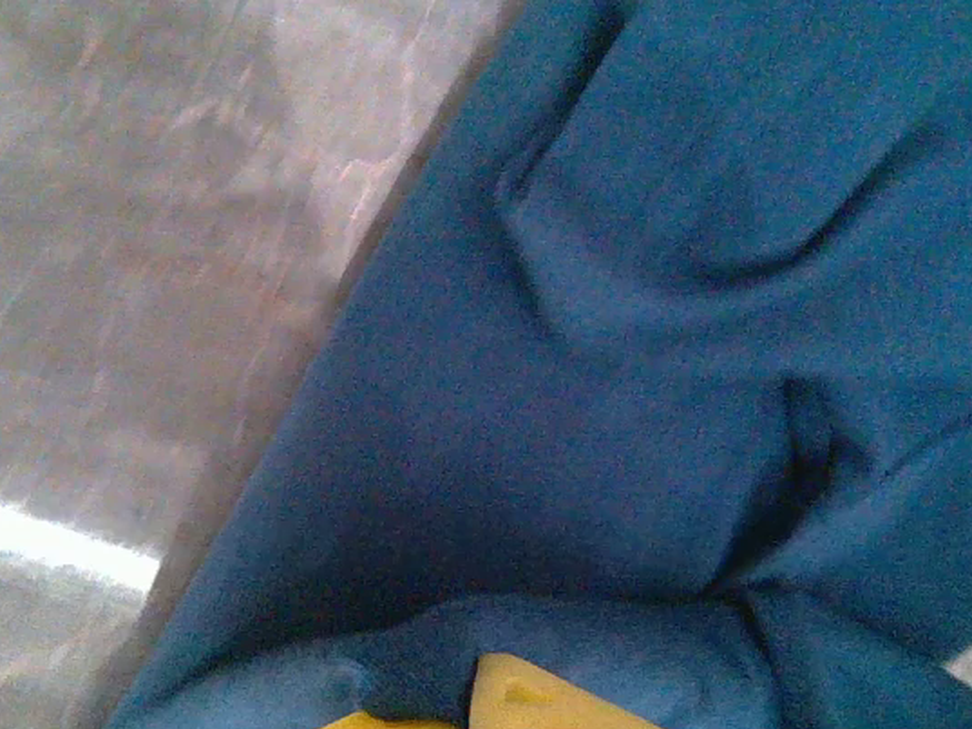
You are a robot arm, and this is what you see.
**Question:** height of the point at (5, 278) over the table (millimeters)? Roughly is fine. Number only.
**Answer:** 0

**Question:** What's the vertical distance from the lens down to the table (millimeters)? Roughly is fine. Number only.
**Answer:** 115

